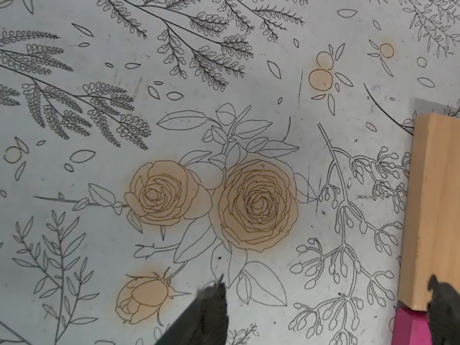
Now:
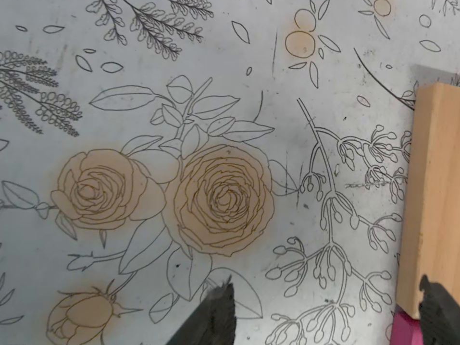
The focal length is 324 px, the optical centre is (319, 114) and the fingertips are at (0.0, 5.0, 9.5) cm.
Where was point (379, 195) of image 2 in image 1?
[383, 205]
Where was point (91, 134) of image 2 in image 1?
[157, 148]
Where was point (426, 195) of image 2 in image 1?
[423, 206]
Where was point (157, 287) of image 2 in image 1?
[203, 275]
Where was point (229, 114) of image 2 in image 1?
[263, 134]
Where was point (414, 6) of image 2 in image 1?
[412, 49]
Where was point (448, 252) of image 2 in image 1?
[441, 256]
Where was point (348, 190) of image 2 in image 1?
[358, 200]
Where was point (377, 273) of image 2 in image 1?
[382, 272]
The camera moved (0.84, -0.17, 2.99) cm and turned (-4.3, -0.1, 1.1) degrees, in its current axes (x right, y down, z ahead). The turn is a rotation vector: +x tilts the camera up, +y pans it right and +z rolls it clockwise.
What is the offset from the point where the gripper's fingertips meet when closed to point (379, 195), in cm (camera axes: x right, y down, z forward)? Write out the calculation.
Same point in image 1: (383, 205)
Lens distortion: small
With the camera's turn undone = (383, 205) rotated by (4.3, 0.1, -1.1) degrees = (384, 178)
Shift in y = 178 - 195 = -17 px
Pixels from centre = 178 - 114 = 64 px
Depth = (focal length * move down - pixels from centre * move ahead) / shift = (324 * (-0.17) - 64 * 2.99) / (-17) = (-55.08 - 191.36) / (-17) = -246.44 / (-17) = 14.5 cm
Right of the camera ≈ 2.6 cm
Down from the camera ≈ 3.4 cm
Offset = (right, down, depth) - fingertips = (2.6, 3.4, 14.5) - (0.0, 5.0, 9.5) = (2.6, -1.6, 5.0) cm
Is that point where the fingertips would close? no
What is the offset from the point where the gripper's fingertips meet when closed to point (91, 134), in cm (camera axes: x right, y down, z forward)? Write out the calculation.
Same point in image 1: (157, 148)
Lens distortion: small
With the camera's turn undone = (157, 148) rotated by (4.3, 0.1, -1.1) degrees = (159, 127)
Shift in x = 159 - 91 = 68 px
Pixels from centre = 159 - 319 = -160 px
Depth = (focal length * move right - pixels from centre * move ahead) / shift = (324 * 0.84 - (-160) * 2.99) / 68 = (272.16 - (-478.4)) / 68 = 750.56 / 68 = 11.0 cm
Right of the camera = (x - centre x) * depth / focal length = (91 - 319) * 11.0 / 324 = -7.7 cm
Down from the camera = (y - centre y) * depth / focal length = (134 - 114) * 11.0 / 324 = 0.7 cm
Offset = (right, down, depth) - fingertips = (-7.7, 0.7, 11.0) - (0.0, 5.0, 9.5) = (-7.7, -4.3, 1.5) cm
Is that point where the fingertips would close? no
